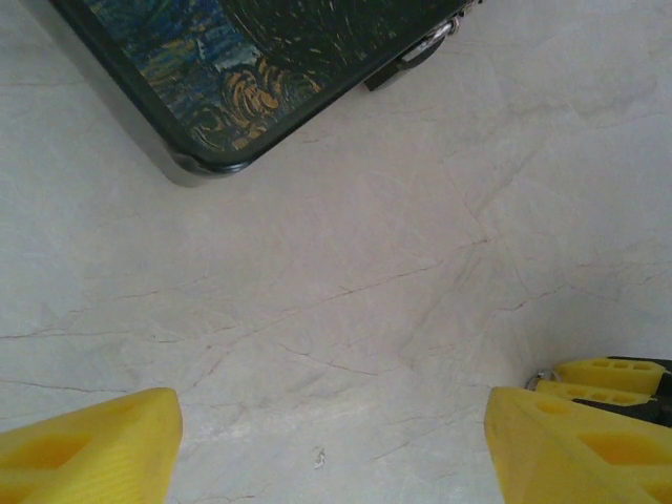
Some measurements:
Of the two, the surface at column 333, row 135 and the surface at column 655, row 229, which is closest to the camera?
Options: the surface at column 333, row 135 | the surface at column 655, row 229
the surface at column 333, row 135
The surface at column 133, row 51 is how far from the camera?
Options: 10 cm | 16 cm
10 cm
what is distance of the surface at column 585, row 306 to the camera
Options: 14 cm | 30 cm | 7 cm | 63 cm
30 cm
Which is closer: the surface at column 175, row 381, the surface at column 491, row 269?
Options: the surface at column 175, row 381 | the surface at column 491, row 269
the surface at column 175, row 381
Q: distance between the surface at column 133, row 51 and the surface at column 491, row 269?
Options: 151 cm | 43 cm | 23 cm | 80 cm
23 cm
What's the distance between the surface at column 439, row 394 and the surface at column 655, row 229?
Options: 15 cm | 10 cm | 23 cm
23 cm
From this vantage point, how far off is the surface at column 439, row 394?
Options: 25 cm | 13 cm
25 cm
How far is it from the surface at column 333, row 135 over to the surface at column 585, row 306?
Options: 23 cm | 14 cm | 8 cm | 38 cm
23 cm
